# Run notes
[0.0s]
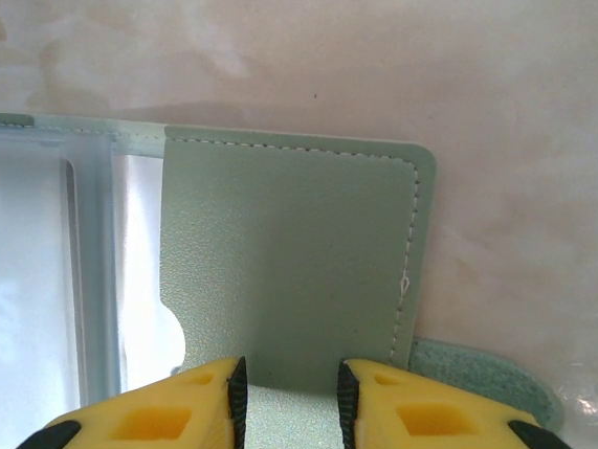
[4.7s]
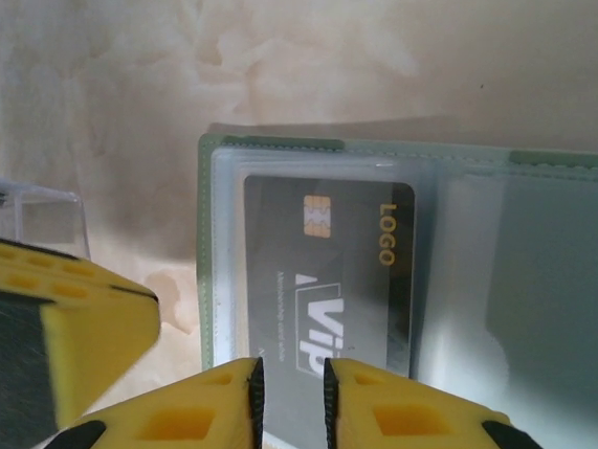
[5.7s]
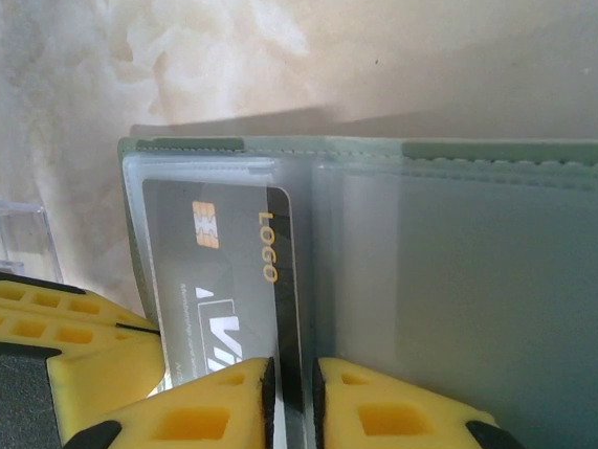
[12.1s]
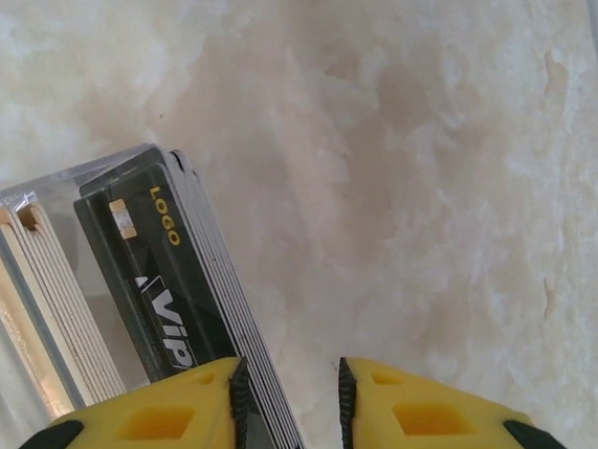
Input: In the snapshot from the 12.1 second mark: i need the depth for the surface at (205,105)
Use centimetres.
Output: 17.8 cm
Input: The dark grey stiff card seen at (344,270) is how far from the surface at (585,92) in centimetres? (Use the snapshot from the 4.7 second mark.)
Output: 6.8 cm
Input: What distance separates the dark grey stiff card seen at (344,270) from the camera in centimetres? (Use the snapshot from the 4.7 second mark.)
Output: 11.3 cm
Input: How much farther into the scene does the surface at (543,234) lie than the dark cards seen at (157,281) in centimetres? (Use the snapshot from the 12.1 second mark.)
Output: 17.2 cm
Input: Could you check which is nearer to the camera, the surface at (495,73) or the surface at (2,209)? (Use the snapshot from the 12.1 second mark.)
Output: the surface at (2,209)
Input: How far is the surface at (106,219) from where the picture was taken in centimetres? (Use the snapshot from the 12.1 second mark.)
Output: 11.7 cm
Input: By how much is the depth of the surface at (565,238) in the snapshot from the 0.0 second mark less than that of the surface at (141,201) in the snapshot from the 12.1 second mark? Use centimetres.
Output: 2.7 cm
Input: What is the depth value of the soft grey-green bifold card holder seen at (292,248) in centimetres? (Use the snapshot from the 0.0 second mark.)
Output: 8.9 cm
